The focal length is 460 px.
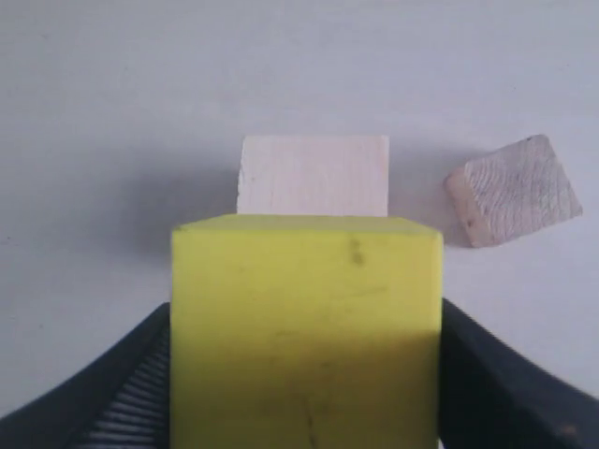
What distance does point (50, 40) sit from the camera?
1.211 feet

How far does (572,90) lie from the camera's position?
31.0cm

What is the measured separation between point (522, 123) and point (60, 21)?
0.357m

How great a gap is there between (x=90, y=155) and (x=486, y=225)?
28.2cm

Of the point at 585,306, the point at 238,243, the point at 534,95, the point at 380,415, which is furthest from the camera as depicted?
the point at 534,95

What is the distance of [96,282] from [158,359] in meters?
0.272

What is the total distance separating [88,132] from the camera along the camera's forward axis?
0.354 m

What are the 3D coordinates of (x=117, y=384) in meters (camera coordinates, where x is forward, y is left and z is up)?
(0.075, 0.029, -0.029)

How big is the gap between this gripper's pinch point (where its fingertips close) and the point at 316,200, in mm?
125

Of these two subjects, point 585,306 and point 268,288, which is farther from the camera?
point 585,306

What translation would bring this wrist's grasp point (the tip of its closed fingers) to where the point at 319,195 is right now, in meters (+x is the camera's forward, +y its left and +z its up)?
(0.120, -0.010, 0.039)

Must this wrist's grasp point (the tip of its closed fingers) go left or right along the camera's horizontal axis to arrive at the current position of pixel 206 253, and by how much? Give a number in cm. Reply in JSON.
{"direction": "left", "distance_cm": 2.0}

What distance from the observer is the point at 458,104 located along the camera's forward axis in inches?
12.56

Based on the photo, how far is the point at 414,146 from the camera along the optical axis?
1.047 feet

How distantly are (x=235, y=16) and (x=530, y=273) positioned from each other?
276mm

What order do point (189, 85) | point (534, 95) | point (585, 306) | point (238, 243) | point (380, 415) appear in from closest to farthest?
point (380, 415) < point (238, 243) < point (585, 306) < point (534, 95) < point (189, 85)

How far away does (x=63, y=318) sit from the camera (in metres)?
0.335

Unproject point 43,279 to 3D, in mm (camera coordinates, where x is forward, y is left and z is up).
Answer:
(342, 186, -53)

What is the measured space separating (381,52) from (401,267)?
0.272m

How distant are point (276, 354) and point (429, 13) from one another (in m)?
0.308

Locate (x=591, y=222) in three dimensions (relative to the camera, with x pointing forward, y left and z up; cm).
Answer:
(29.7, -18.7, -1.0)

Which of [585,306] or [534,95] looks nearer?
[585,306]

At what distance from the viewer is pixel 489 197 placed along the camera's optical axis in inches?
10.18

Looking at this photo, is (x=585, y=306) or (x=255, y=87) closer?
(x=585, y=306)

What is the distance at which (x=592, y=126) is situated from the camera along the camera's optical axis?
12.00 inches

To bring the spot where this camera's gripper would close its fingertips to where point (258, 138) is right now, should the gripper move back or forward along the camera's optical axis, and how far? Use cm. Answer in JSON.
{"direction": "forward", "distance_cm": 13.2}

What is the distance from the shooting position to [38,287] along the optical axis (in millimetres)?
341
